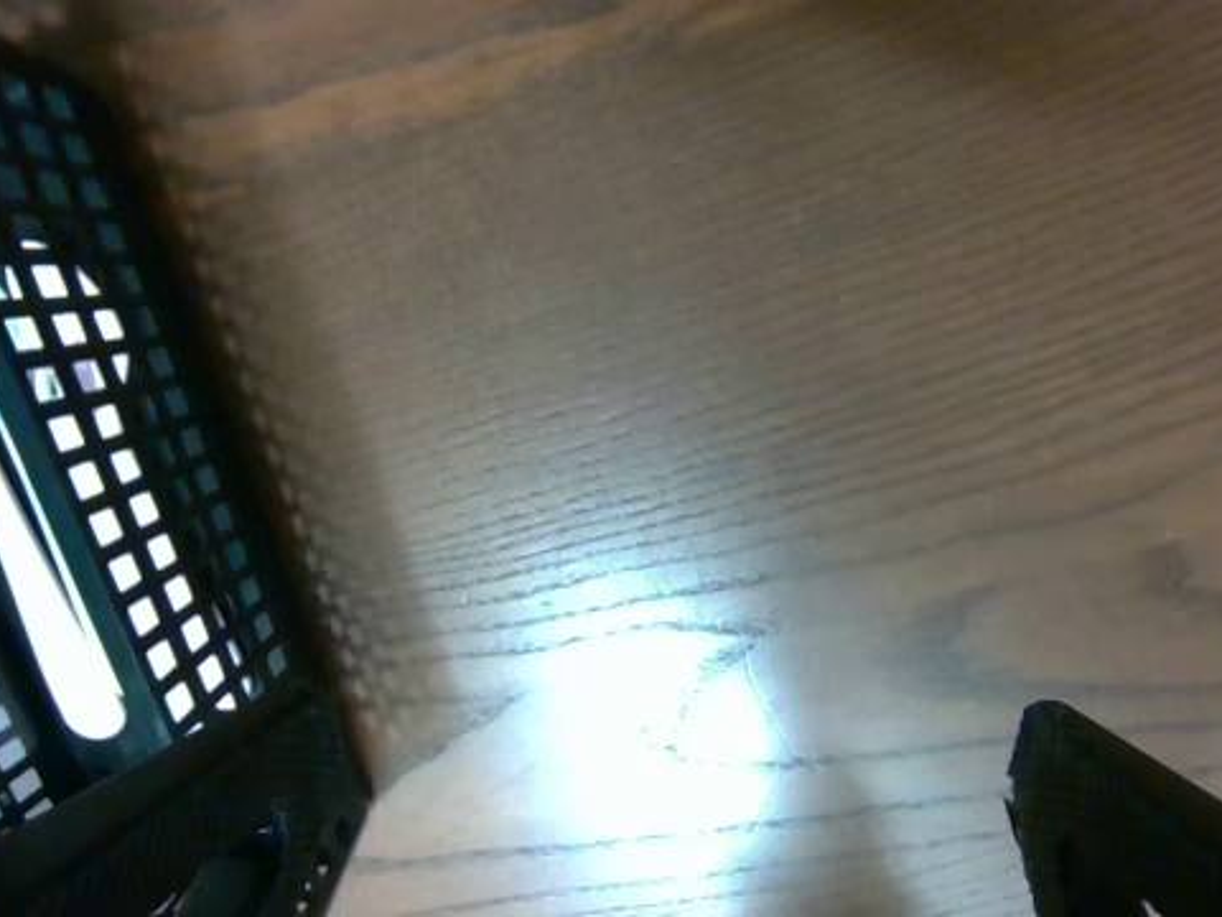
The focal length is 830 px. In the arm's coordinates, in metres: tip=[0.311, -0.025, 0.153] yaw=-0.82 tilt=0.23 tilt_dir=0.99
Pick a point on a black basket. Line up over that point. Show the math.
Black basket: at (1, 189)
Where the gripper would land: (702, 457)
Gap right in the picture ≈ -0.165 m
Gap up in the picture ≈ 0.075 m
Picture right, in the arm's axes = (cos(yaw), sin(yaw)) = (cos(-0.82), sin(-0.82)) = (0.682, -0.731)
Picture up, in the arm's axes = (-sin(yaw), cos(yaw)) = (0.731, 0.682)
Move = gap right × picture right + gap up × picture up = -0.165 × (0.682, -0.731) + 0.075 × (0.731, 0.682) = (-0.058, 0.172) m
New position = tip + move = (0.311, -0.025) + (-0.058, 0.172) = (0.253, 0.147) m
Length of the move = √((-0.058)² + 0.172²) = 0.182 m
Lined up before the move (within 0.02 m)? 0.182 ≥ 0.02, so no
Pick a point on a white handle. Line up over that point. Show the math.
White handle: at (80, 683)
Where the gripper would land: (702, 457)
Gap right in the picture ≈ -0.214 m
Gap up in the picture ≈ -0.082 m
Picture right, in the arm's axes = (cos(yaw), sin(yaw)) = (cos(-0.82), sin(-0.82)) = (0.682, -0.731)
Picture up, in the arm's axes = (-sin(yaw), cos(yaw)) = (0.731, 0.682)
Move = gap right × picture right + gap up × picture up = -0.214 × (0.682, -0.731) + (-0.082) × (0.731, 0.682) = (-0.206, 0.101) m
New position = tip + move = (0.311, -0.025) + (-0.206, 0.101) = (0.105, 0.076) m
Length of the move = √((-0.206)² + 0.101²) = 0.229 m
Lined up before the move (within 0.02 m)? 0.229 ≥ 0.02, so no
